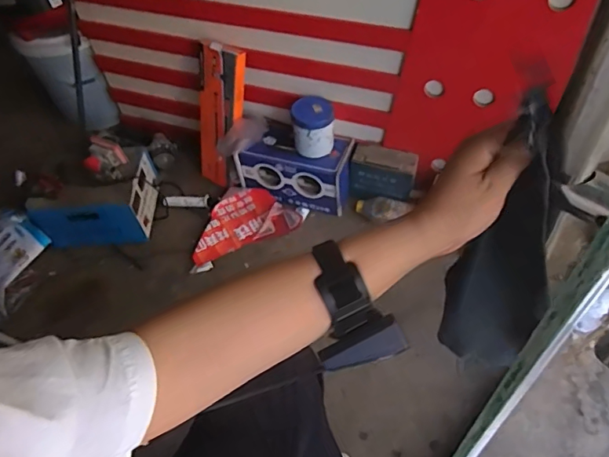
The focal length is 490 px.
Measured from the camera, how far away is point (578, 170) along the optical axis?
0.35 meters

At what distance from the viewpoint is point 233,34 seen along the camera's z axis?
1.35m

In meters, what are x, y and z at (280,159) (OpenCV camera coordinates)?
(-0.070, -0.204, 1.452)

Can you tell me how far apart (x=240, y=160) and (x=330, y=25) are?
1.545ft

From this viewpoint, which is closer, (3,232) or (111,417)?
(111,417)

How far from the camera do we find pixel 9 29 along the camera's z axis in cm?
160.0

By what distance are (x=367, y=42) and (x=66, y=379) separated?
1124 millimetres

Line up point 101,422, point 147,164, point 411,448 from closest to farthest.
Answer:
point 101,422 → point 411,448 → point 147,164

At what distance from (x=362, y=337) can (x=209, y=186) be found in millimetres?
1241

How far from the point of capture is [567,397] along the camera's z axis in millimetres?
1159

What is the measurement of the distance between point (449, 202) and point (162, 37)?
1316mm

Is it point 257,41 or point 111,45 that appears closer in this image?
point 257,41

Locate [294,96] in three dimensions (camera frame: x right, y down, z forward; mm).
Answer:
(-28, -380, 1422)

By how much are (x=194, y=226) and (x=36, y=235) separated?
1.385ft

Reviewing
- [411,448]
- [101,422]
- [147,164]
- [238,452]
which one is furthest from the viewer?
[147,164]

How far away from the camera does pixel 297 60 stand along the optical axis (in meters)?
1.35

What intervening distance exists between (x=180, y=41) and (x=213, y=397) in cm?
127.7

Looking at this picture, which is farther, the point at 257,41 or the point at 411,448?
the point at 257,41

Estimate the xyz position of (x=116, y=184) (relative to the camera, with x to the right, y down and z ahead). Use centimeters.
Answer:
(-52.8, -12.5, 141.0)

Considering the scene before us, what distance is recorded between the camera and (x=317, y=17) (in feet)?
4.09

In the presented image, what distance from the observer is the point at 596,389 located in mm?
1153

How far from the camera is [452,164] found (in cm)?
38.3

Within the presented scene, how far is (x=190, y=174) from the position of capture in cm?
165.5
